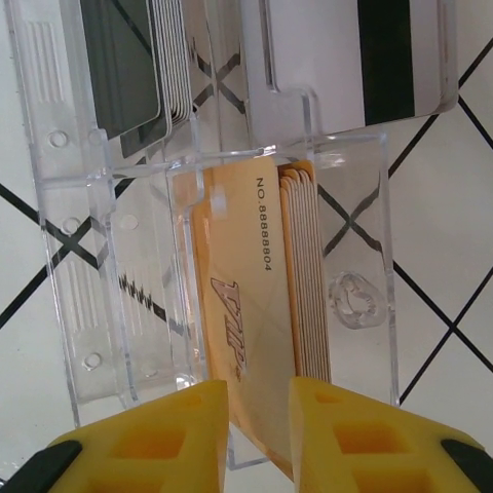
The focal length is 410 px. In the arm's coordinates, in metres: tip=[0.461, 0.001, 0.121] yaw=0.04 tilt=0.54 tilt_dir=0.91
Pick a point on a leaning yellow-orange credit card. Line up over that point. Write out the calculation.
Leaning yellow-orange credit card: pixel (231, 297)
Where the gripper would land: (208, 346)
Offset right in the picture ~ 0.005 m
Offset up in the picture ~ 0.018 m
Picture right, in the arm's axes = (cos(yaw), sin(yaw)) = (cos(0.04), sin(0.04)) = (0.999, 0.040)
Picture up, in the arm's axes = (-sin(yaw), cos(yaw)) = (-0.040, 0.999)
Move = offset right * picture right + offset up * picture up = 0.005 * (0.999, 0.040) + 0.018 * (-0.040, 0.999) = (0.004, 0.018) m
Target = tip + move = (0.461, 0.001) + (0.004, 0.018) = (0.465, 0.019) m
Distance to move = sqrt(0.004**2 + 0.018**2) = 0.018 m
Already lined up (within 0.02 m)? 0.018 < 0.02, so yes
